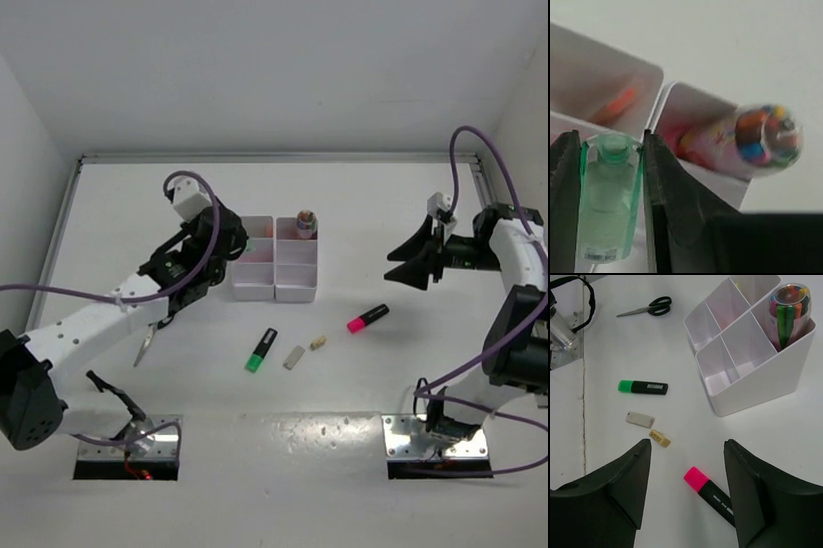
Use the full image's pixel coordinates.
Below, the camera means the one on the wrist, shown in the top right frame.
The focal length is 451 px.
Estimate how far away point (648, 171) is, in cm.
10.8
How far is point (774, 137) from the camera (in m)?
0.290
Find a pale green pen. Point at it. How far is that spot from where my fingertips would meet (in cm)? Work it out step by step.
Where the fingertips would meet: at (612, 144), depth ≈ 14.9 cm
Pale green pen: at (607, 203), depth ≈ 14.7 cm
Ahead = object depth - fingertip depth = 14.7 - 14.9 = -0.2 cm
Right of the fingertips ≈ -0.1 cm
Down from the fingertips ≈ 1.9 cm
Total distance = √(ahead² + right² + down²) = √((-0.2)² + (-0.1)² + 1.9²) = 1.9 cm
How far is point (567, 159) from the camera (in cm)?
11.8
